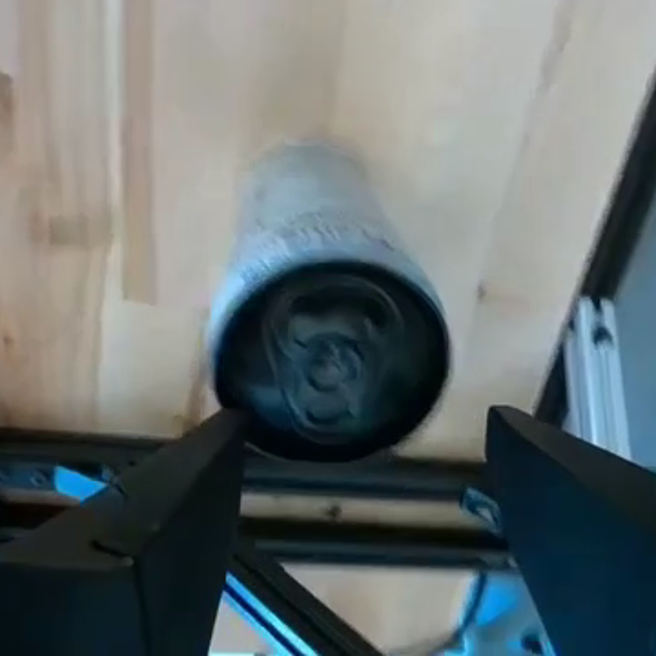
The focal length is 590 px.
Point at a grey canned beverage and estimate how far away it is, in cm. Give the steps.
Location: (327, 328)
Opposite edges: (211, 368), (405, 255)
Size in the image = √((405 - 211)² + (368 - 255)²) = 225 px
Real size ≈ 4.9 cm
Distance from the camera = focal length · real size / size in the image = 590 · 4.9 / 225 = 12.8 cm
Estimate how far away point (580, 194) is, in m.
0.278
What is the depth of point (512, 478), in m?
0.095
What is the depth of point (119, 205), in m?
0.267
